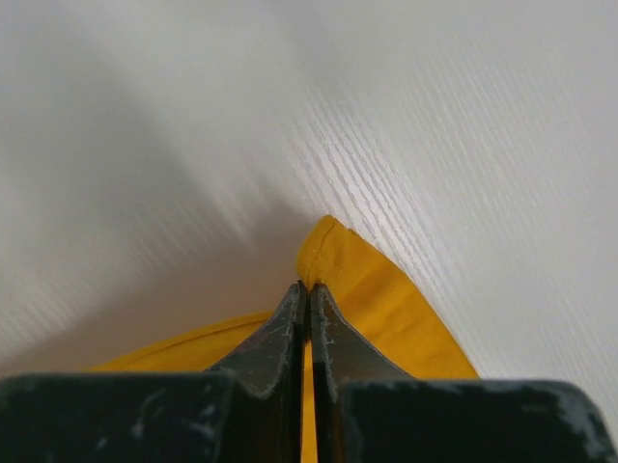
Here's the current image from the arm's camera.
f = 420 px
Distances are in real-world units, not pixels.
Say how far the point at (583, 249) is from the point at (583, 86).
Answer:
My estimate is 8.3 cm.
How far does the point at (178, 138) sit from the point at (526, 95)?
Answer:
16.3 cm or so.
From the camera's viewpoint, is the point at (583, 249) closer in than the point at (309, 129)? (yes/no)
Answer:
no
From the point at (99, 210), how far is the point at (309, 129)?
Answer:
That's roughly 9.5 cm.
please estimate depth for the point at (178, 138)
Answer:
Looks like 17.7 cm.
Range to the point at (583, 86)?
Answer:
About 20.0 cm from the camera.
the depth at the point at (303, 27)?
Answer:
Around 17.6 cm.
